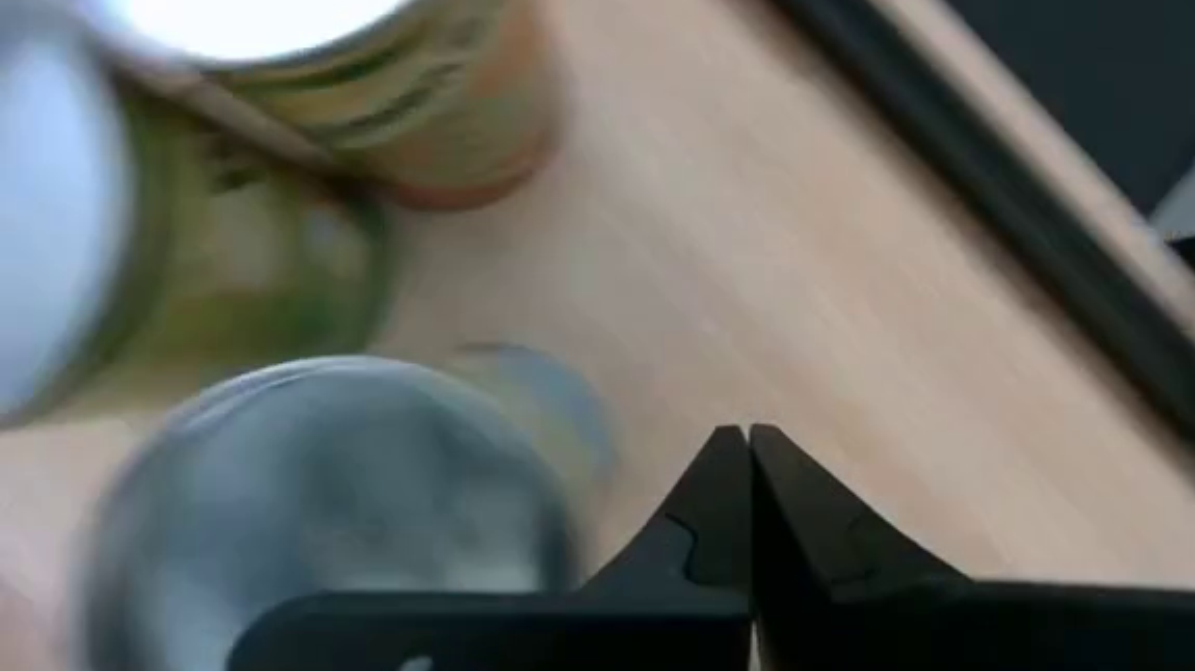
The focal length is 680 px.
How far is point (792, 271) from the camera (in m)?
0.196
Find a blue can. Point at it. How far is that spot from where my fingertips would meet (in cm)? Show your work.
Where the fingertips would meet: at (739, 462), depth ≈ 10.9 cm
Blue can: at (335, 514), depth ≈ 9.8 cm
Forward = object depth - fingertip depth = 9.8 - 10.9 = -1.1 cm
Right of the fingertips ≈ -5.9 cm
Down from the fingertips ≈ 0.6 cm
Straight-line distance = √(forward² + right² + down²) = √((-1.1)² + (-5.9)² + 0.6²) = 6.0 cm
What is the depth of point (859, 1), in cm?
21.7
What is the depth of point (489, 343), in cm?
19.1
